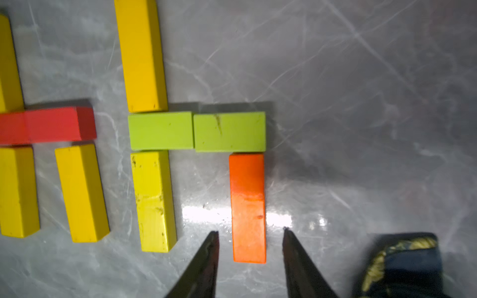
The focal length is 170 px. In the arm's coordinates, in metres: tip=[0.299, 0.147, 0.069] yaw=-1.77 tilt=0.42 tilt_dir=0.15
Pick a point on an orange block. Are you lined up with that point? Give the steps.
Orange block: pixel (246, 196)
Spot straight below the gripper: (252, 207)
Offset right in the image ≈ -0.005 m
Offset up in the image ≈ 0.008 m
Image right, in the arm's axes = (cos(yaw), sin(yaw)) = (cos(-1.77), sin(-1.77)) = (-0.198, -0.980)
Image up, in the arm's axes = (-sin(yaw), cos(yaw)) = (0.980, -0.198)
Move = offset right × image right + offset up × image up = -0.005 × (-0.198, -0.980) + 0.008 × (0.980, -0.198) = (0.009, 0.003) m
Target = tip + move = (0.299, 0.147) + (0.009, 0.003) = (0.308, 0.150) m
Distance to move = √(0.009² + 0.003²) = 0.009 m
Lined up (within 0.02 m)? 0.009 < 0.02, so yes
